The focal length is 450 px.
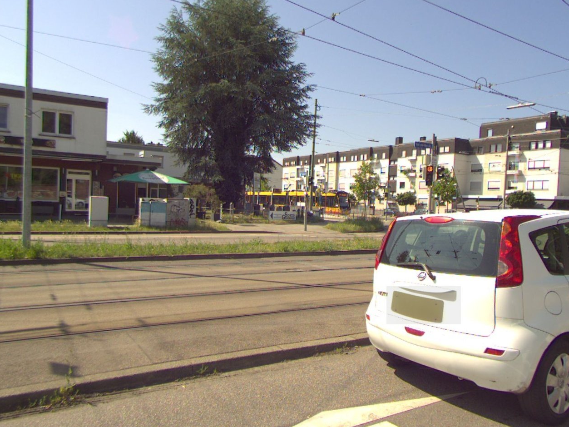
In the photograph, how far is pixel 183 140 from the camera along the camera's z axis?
120 feet

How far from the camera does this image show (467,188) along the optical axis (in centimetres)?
7459

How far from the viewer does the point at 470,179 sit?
243 ft

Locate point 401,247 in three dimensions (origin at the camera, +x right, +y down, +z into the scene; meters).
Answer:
(1.12, 0.31, 4.37)

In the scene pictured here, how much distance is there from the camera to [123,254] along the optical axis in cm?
1027

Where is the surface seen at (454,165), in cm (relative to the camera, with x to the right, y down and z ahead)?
(2740, -751, 7384)

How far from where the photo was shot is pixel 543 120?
67890mm

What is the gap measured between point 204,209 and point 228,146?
5819 millimetres

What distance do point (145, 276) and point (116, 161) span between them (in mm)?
23673

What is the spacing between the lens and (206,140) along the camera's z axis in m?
36.9

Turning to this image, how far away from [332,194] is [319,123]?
22145 millimetres

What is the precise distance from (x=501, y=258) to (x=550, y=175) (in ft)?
231

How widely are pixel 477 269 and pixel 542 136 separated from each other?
7157 centimetres

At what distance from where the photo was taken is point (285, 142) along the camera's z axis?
40.7 metres

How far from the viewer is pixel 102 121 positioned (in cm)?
2612

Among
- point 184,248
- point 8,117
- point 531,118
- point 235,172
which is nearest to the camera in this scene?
point 184,248

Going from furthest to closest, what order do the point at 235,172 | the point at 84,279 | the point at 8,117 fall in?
the point at 235,172, the point at 8,117, the point at 84,279

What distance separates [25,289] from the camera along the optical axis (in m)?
6.66

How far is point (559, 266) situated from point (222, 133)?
37177 mm

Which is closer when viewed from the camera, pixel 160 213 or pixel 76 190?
pixel 160 213

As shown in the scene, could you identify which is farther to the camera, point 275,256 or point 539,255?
point 275,256

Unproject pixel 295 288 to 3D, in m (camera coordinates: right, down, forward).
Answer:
(0.19, 1.25, 7.78)

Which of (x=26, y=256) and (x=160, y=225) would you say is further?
(x=160, y=225)
